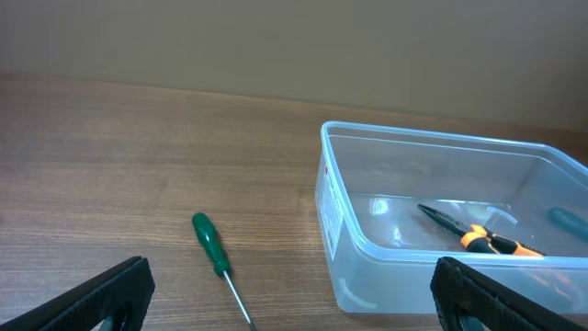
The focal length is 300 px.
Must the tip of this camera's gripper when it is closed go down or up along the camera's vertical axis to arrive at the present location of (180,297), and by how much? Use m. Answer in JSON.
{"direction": "down", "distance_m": 0.075}

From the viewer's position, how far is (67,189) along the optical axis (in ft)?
1.052

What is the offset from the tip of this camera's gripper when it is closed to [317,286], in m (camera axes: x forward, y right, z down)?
(0.180, 0.021, 0.077)

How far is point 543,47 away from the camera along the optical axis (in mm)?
603

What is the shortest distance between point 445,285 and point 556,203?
1.267 feet

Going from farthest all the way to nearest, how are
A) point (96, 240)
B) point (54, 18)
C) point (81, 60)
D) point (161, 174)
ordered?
point (81, 60), point (54, 18), point (161, 174), point (96, 240)

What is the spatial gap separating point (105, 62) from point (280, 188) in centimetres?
42.1

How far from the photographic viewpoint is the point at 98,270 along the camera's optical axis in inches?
9.95

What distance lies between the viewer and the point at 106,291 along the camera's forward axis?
7.3 centimetres

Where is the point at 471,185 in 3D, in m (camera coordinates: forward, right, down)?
(0.401, 0.238, 0.026)

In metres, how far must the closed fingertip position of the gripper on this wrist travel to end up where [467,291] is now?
0.049

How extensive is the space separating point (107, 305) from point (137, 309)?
0.016 metres

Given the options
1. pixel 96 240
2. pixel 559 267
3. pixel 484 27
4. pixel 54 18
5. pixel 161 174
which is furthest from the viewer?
pixel 484 27

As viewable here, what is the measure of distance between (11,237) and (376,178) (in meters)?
0.377

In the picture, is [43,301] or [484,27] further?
[484,27]

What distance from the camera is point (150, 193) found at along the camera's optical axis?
33.6cm

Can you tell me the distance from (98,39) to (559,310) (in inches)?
28.65

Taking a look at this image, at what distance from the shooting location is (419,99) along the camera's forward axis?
2.124 feet

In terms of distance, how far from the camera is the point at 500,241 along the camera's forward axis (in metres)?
0.327

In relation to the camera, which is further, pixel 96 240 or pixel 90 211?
pixel 90 211

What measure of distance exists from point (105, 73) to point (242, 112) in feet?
0.876

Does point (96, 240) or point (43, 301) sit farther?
point (96, 240)

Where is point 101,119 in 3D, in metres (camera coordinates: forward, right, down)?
(0.441, -0.289, -0.069)

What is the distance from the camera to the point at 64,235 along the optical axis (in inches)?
10.84

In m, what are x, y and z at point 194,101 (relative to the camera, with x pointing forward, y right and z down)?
(0.535, -0.182, -0.116)

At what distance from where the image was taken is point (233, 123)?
495 millimetres

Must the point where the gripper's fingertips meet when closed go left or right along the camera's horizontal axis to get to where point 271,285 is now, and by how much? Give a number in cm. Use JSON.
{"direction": "left", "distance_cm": 2.1}
